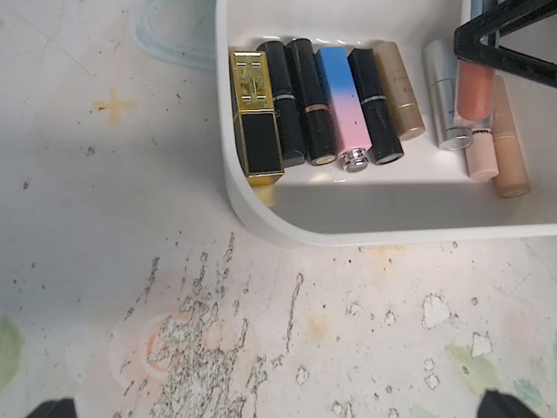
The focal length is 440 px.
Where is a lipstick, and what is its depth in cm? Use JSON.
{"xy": [384, 150], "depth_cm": 29.1}
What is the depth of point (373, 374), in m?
0.256
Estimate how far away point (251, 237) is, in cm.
26.4
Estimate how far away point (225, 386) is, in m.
0.235
